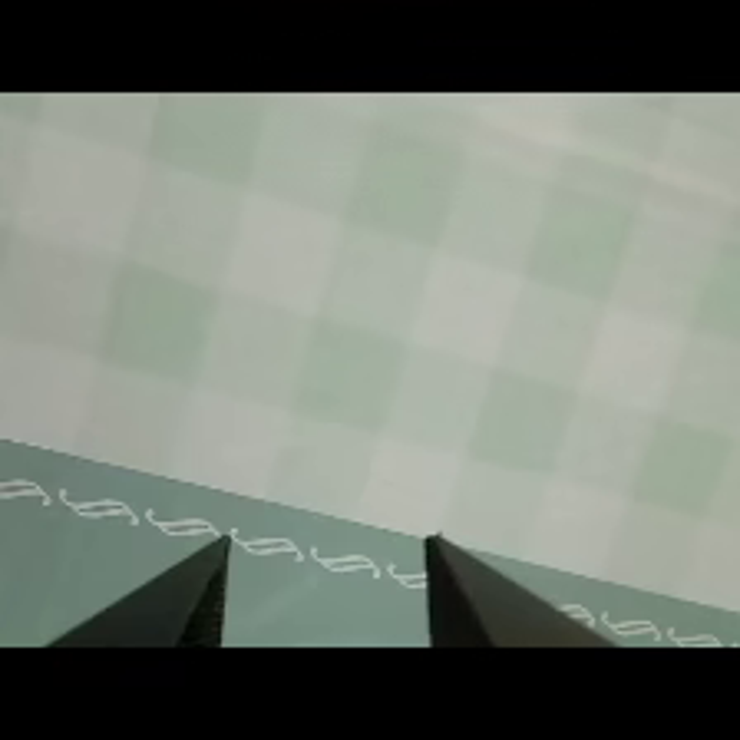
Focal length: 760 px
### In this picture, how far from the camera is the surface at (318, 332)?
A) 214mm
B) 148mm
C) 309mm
C) 309mm

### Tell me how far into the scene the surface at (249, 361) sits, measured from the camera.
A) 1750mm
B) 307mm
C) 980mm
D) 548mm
B) 307mm

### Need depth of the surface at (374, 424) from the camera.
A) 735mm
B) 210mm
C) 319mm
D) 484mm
C) 319mm

